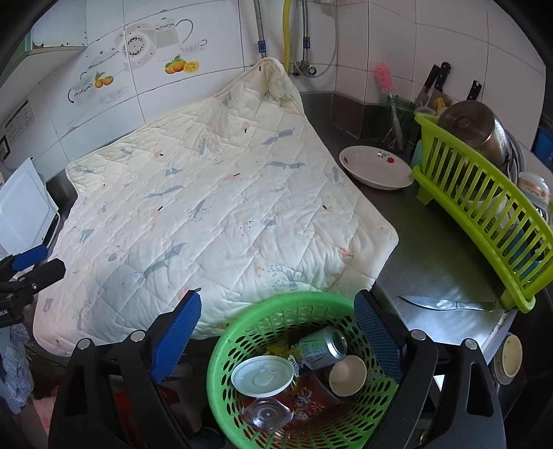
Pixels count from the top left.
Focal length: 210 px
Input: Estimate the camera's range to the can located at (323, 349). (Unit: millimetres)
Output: 288 millimetres
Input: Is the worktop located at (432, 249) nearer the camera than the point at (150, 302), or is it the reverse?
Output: the point at (150, 302)
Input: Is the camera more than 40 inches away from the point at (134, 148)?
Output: no
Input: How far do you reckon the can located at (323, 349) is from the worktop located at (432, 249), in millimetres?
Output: 256 millimetres
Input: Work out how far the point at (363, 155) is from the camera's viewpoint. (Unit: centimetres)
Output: 48.1 centimetres
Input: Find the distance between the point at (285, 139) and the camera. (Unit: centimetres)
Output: 50.2 centimetres
